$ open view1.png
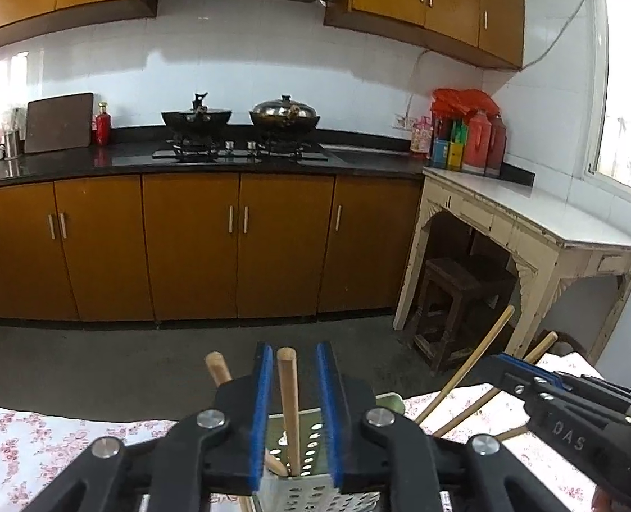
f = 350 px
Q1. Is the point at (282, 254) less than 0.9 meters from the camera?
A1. nope

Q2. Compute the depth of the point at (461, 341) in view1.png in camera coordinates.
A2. It's roughly 1.48 meters from the lens.

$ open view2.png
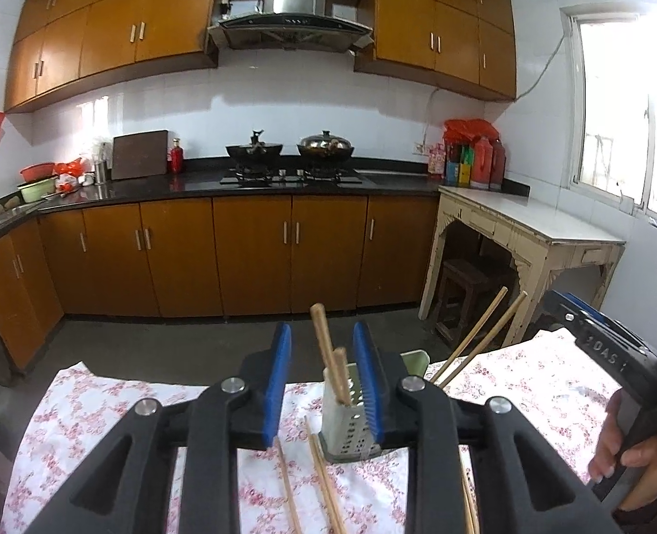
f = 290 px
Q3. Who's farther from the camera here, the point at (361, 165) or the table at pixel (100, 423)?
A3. The point at (361, 165), it's more distant.

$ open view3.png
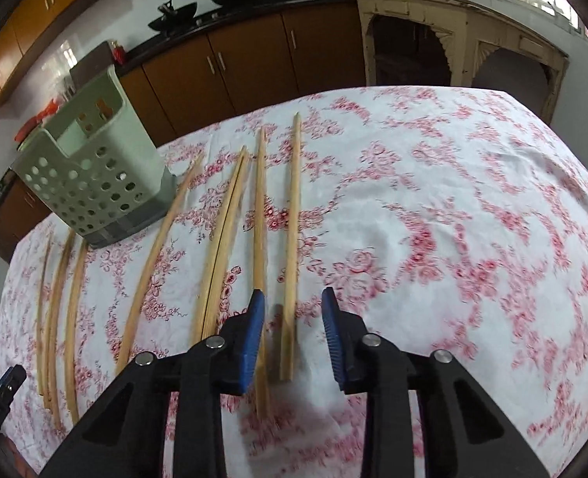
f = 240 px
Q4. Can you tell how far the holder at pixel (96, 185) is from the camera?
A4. It's about 0.15 meters away.

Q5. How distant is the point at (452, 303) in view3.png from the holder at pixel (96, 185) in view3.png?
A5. Just about 0.28 meters.

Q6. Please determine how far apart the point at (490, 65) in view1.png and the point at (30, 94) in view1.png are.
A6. Approximately 2.70 meters.

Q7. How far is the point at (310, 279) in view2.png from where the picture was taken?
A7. It's about 1.55 meters away.

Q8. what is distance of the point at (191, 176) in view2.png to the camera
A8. 1.50 meters from the camera.

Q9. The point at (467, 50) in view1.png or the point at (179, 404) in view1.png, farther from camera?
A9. My answer is the point at (467, 50) in view1.png.

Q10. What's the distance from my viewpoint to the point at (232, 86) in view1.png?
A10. About 1.59 meters.

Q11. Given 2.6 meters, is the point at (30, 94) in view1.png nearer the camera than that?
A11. yep

